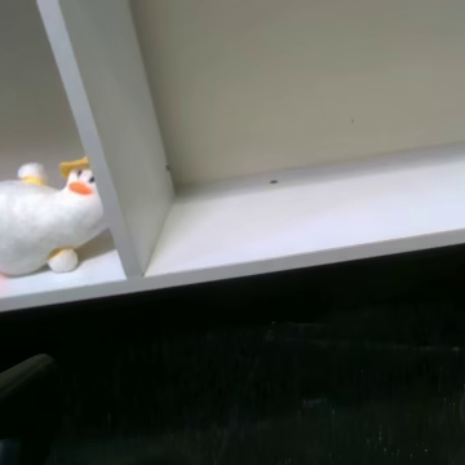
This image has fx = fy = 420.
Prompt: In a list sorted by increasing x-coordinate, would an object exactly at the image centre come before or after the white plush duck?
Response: After

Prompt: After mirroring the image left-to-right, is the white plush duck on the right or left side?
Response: Right

